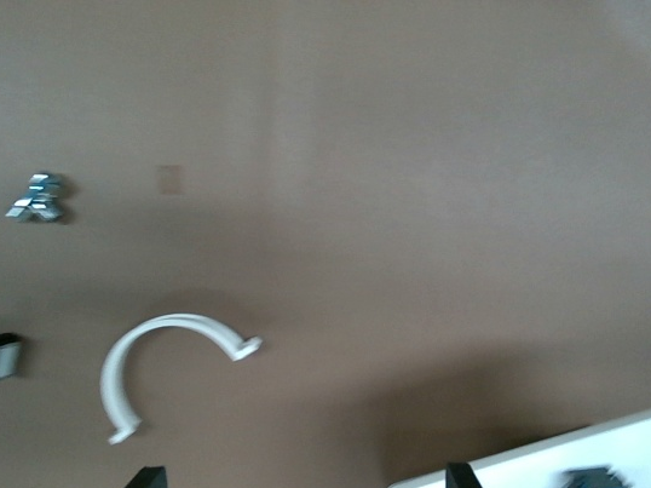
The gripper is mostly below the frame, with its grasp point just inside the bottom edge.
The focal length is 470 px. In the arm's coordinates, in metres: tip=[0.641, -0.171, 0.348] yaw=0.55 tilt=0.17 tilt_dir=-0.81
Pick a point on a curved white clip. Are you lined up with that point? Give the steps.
Curved white clip: at (220, 333)
Where the gripper would land: (316, 271)
Offset right in the image ~ -0.106 m
Offset up in the image ~ -0.063 m
Image right, in the arm's axes = (cos(yaw), sin(yaw)) = (cos(0.55), sin(0.55)) = (0.853, 0.523)
Image up, in the arm's axes = (-sin(yaw), cos(yaw)) = (-0.523, 0.853)
Move = offset right * image right + offset up * image up = -0.106 * (0.853, 0.523) + (-0.063) * (-0.523, 0.853) = (-0.057, -0.109) m
Goal = tip + move = (0.641, -0.171) + (-0.057, -0.109) = (0.584, -0.280) m
Length of the move = sqrt((-0.057)**2 + (-0.109)**2) = 0.123 m
Lined up (within 0.02 m)? 0.123 >= 0.02, so no
